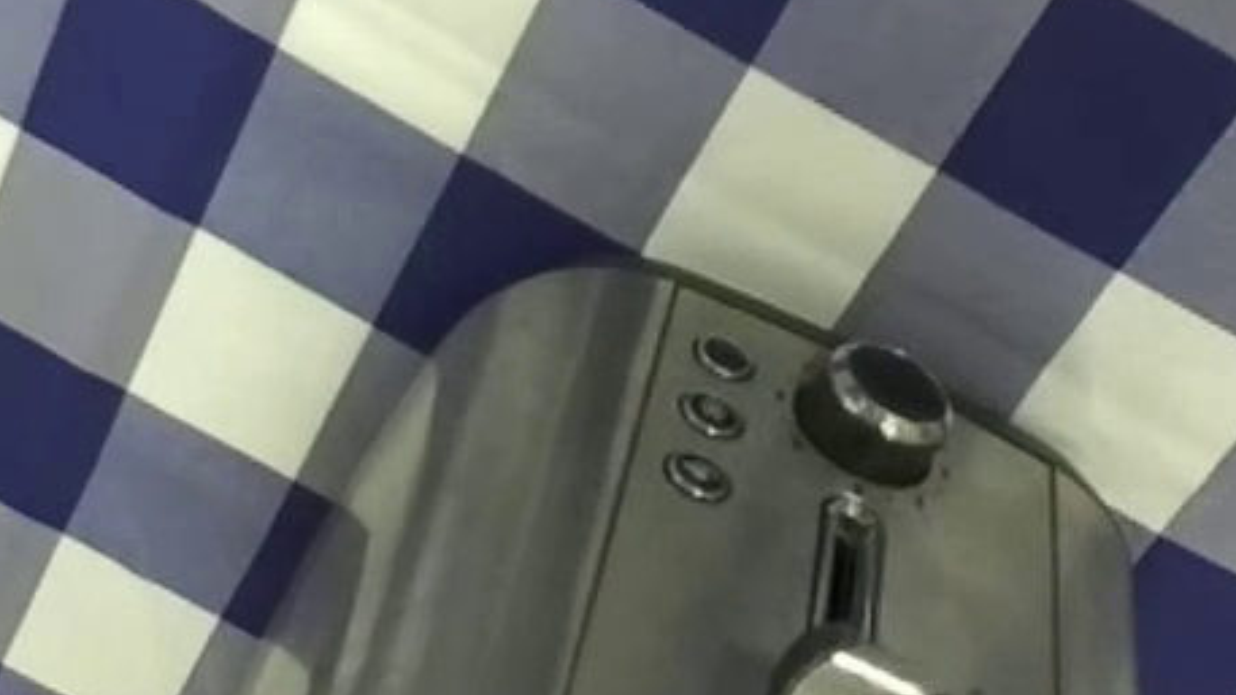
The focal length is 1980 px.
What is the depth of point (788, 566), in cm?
32.7
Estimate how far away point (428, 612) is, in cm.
30.7
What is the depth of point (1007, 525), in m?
0.36
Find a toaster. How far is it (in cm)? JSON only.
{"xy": [693, 536], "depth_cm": 32.3}
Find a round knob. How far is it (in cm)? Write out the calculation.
Position in the image: (872, 406)
Edge pixels: (815, 368), (934, 457)
Size in pixels = √((934 − 815)² + (457 − 368)²) = 149 px
True size ≈ 2.6 cm
Depth = focal length × true size / size in pixels = 1980 × 2.6 / 149 = 34.6 cm
